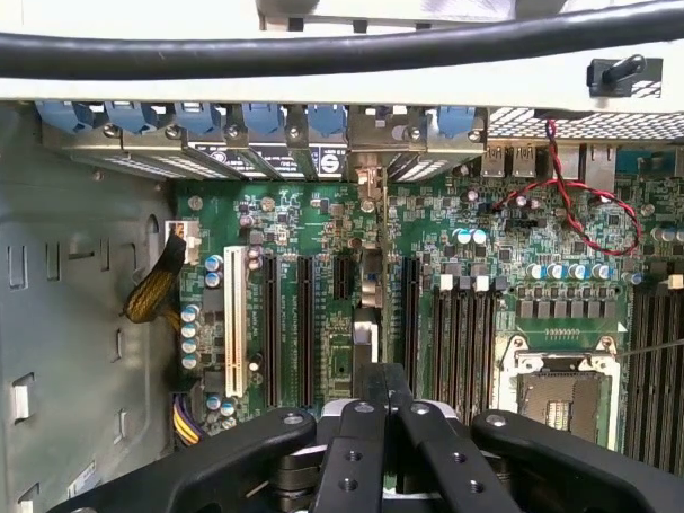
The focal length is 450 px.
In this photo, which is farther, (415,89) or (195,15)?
(195,15)

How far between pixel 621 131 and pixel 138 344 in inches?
10.22

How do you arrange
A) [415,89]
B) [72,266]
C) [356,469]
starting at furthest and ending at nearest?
[72,266] > [415,89] > [356,469]

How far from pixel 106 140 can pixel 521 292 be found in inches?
8.98

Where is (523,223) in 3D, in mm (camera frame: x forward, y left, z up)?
(254, -105, 19)

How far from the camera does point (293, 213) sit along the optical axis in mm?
261

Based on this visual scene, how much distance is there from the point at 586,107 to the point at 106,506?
0.437 feet

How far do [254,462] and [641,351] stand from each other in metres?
0.24

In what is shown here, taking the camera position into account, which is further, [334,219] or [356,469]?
[334,219]

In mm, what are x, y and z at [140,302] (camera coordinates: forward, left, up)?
(193, 88, -20)

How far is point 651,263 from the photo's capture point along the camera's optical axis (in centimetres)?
26.5

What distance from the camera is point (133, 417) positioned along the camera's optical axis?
0.724 feet

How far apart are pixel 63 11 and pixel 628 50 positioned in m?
0.30

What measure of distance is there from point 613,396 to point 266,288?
22.4cm

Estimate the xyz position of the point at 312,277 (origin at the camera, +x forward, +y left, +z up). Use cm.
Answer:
(25.7, 1.7, -1.2)

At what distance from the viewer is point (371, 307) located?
0.660 ft

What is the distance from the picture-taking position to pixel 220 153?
6.53 inches

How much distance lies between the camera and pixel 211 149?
15.8cm

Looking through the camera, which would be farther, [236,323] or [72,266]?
[236,323]

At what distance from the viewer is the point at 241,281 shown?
25.1 cm

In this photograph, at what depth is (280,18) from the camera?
269mm

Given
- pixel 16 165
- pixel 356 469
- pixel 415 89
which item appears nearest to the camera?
pixel 356 469

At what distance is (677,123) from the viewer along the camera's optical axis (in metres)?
0.19
